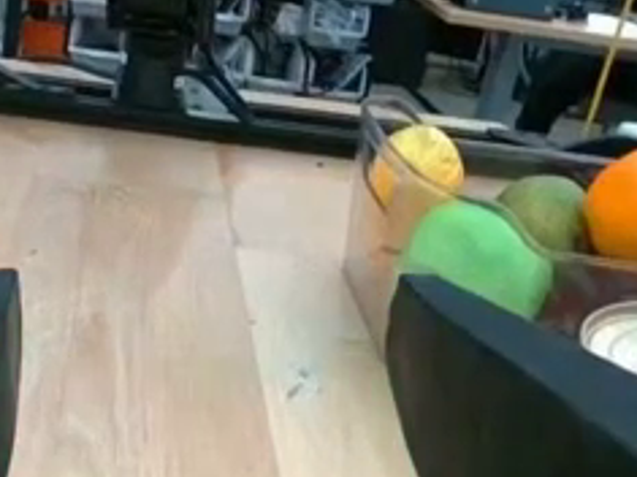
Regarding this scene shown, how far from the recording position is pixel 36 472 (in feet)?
1.11

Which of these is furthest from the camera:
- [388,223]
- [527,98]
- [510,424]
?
[527,98]

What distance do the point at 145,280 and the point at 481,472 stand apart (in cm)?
42.6

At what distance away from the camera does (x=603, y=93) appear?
2431 millimetres

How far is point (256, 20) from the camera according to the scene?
2.41 m

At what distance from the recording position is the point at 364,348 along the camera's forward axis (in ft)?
1.61

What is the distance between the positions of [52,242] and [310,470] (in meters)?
0.22

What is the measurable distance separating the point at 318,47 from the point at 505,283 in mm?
2074

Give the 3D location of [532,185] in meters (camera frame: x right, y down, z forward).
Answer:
(0.121, -0.032, 0.555)

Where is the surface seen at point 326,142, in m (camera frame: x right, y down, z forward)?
(0.004, -0.084, 0.780)

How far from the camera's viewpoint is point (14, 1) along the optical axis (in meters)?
2.72

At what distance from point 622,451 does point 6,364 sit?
0.06 meters

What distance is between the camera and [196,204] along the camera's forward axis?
0.62 m

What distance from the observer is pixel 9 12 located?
9.003 ft

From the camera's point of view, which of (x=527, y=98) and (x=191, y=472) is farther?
(x=527, y=98)

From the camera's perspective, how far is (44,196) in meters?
0.57

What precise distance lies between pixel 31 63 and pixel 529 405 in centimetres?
81.7

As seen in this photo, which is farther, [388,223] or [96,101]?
[96,101]

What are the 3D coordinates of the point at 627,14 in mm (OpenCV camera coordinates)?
(756, -569, 2390)

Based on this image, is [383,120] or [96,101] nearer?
[383,120]

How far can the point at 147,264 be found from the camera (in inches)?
20.46

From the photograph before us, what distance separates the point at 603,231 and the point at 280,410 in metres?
0.21

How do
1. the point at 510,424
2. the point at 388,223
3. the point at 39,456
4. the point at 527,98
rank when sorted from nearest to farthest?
1. the point at 510,424
2. the point at 39,456
3. the point at 388,223
4. the point at 527,98
